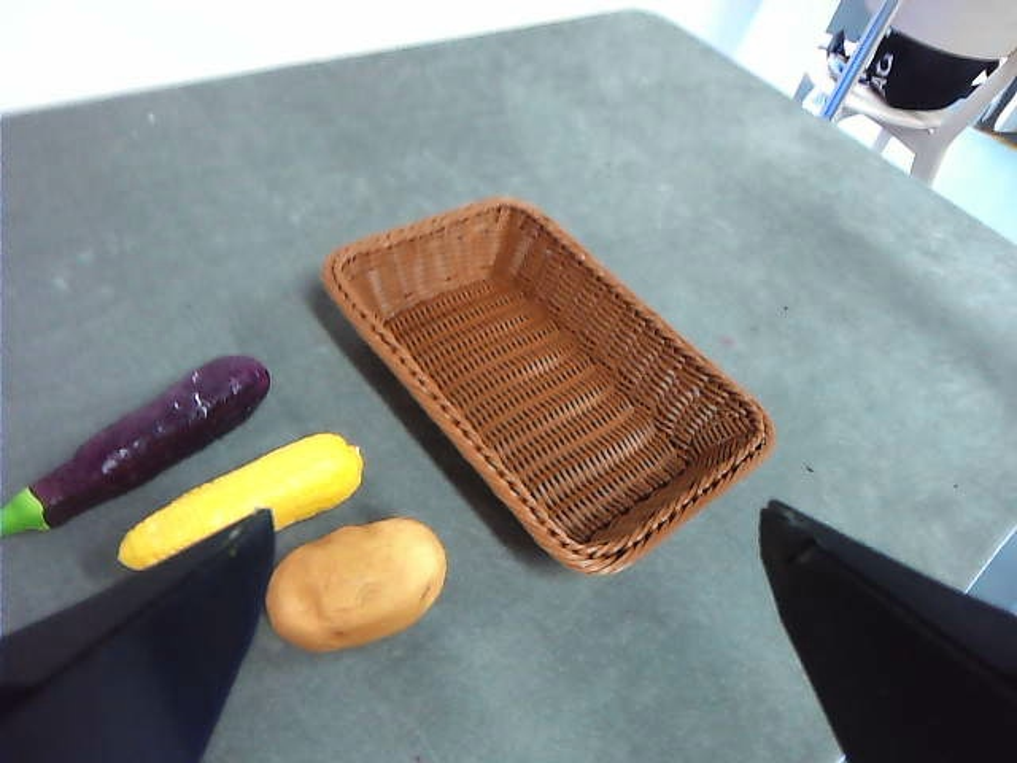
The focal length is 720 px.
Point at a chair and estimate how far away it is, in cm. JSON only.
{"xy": [938, 147], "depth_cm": 189.6}
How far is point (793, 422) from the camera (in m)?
0.577
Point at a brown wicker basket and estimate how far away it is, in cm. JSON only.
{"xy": [549, 383], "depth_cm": 54.6}
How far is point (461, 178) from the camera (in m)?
0.700
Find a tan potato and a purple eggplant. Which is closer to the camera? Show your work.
Tan potato: at (353, 584), depth ≈ 36.2 cm
Purple eggplant: at (148, 441), depth ≈ 42.1 cm
Depths: 36.2 < 42.1
Answer: tan potato
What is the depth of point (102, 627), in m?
0.087
